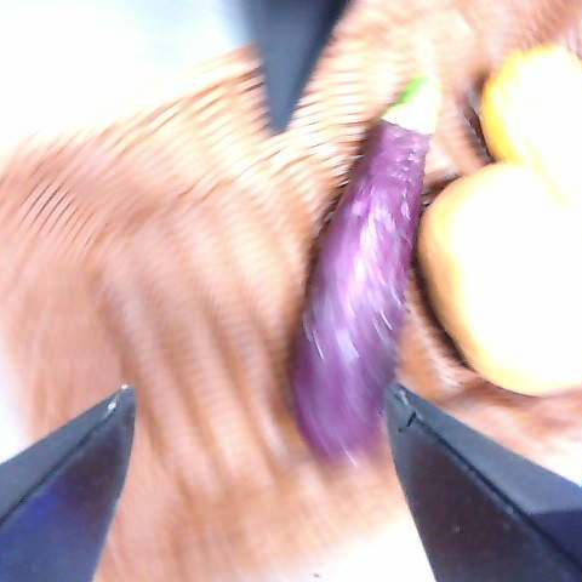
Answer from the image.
Input: What about the basket located at 165,303, within 0.2 m of the jaw tips?
Output: yes
Input: The large potato located at 511,291 - right of the hand or not?
Output: yes
Input: Is the eggplant located at 360,303 left or right of the gripper, and by how much? Round it.
Output: Approximately 0.04 m right.
